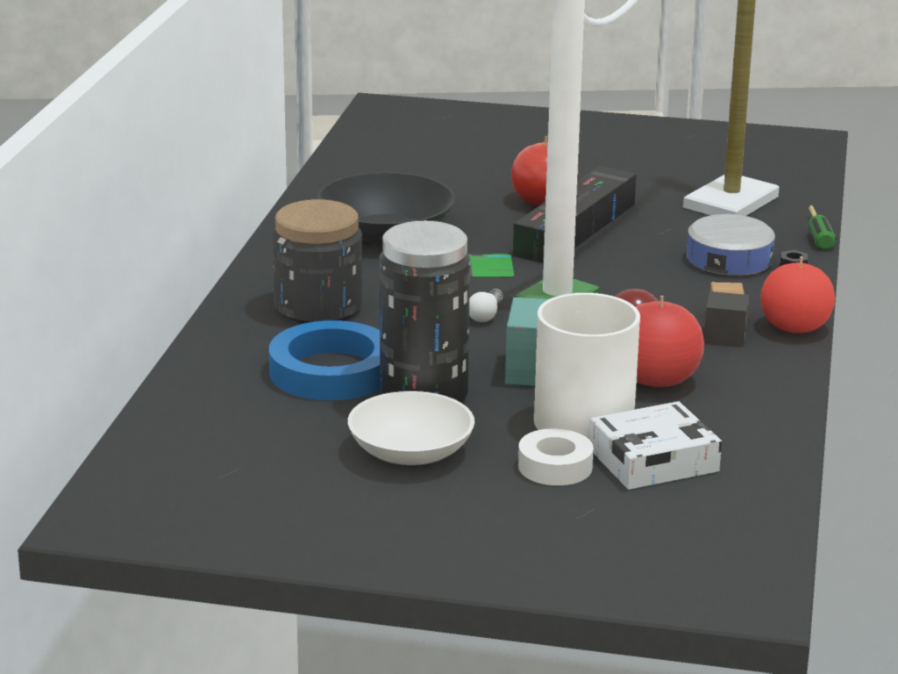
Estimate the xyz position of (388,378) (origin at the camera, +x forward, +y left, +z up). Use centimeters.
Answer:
(172.8, 5.1, -3.5)

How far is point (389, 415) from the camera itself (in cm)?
170.2

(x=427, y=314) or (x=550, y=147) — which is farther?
(x=550, y=147)

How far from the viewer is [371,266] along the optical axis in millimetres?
2010

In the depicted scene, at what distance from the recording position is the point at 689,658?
145.6 cm

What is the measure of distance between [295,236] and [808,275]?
1.537ft

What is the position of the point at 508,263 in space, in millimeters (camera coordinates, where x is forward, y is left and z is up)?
(2018, -59, 72)

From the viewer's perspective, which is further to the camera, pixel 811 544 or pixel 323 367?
pixel 323 367

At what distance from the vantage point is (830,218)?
7.006 ft

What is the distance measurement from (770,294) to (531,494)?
1.231 feet

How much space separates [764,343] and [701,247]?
0.546ft

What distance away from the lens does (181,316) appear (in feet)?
7.181

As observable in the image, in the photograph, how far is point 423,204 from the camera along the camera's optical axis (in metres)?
2.116

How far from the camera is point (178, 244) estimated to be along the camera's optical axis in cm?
215.5

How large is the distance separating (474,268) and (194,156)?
367 millimetres

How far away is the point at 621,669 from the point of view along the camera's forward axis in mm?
2983
